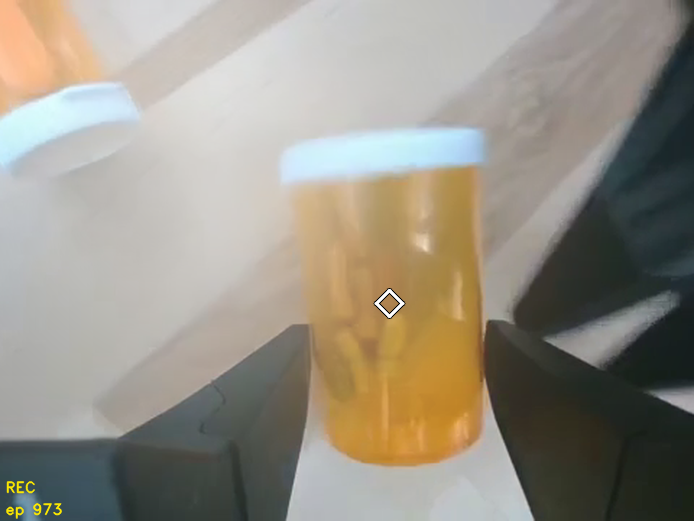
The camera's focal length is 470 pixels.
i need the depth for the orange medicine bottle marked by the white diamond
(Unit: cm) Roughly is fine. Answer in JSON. {"result_cm": 9}
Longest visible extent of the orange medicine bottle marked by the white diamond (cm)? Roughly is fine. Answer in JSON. {"result_cm": 7}
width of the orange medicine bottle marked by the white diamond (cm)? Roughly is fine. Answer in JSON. {"result_cm": 4}
